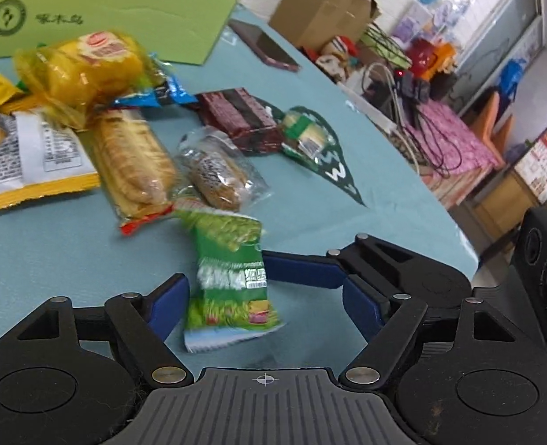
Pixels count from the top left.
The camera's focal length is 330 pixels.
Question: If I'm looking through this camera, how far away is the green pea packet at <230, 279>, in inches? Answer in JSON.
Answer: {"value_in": 6.3}

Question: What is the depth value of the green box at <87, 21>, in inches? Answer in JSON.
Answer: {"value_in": 8.6}

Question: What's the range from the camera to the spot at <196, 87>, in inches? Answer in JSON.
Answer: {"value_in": 12.1}

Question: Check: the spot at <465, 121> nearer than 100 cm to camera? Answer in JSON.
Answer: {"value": false}

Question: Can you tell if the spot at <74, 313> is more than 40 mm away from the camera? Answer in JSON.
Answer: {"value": true}

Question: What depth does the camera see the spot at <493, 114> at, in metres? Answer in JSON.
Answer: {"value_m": 2.300}

